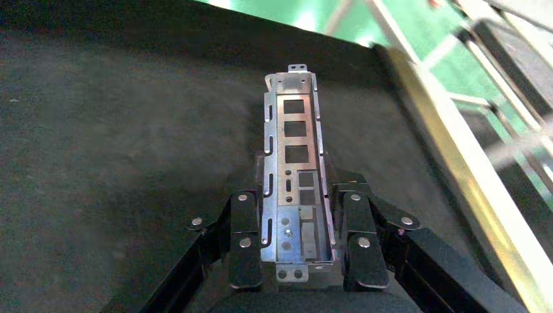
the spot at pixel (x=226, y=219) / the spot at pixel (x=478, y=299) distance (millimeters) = 87
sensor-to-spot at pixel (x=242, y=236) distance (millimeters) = 99
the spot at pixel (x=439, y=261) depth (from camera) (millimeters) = 89
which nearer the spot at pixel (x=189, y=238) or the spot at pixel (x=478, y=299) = spot at pixel (x=478, y=299)
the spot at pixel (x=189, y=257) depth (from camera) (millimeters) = 95
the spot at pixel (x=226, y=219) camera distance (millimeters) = 117
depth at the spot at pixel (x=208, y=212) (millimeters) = 114
